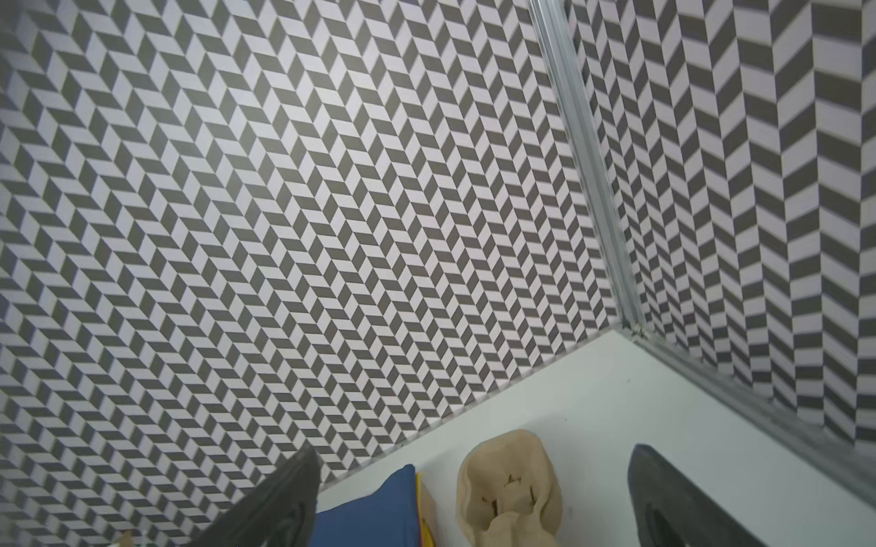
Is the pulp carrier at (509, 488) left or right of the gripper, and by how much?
Right by 5.7 centimetres
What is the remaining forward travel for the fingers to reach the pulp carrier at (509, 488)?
14.8 centimetres
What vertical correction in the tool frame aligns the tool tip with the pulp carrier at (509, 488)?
Down by 25.6 centimetres
